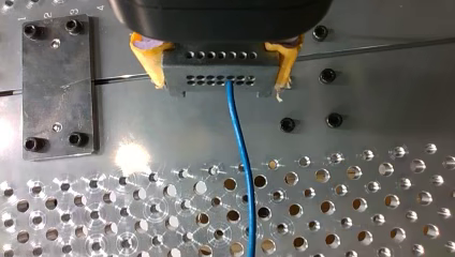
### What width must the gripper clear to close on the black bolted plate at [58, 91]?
roughly 5.0 centimeters

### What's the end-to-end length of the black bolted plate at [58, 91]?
roughly 10.0 centimeters

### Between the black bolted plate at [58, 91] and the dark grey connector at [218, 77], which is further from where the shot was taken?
the black bolted plate

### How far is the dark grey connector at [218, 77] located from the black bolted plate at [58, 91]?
roughly 15.3 centimeters

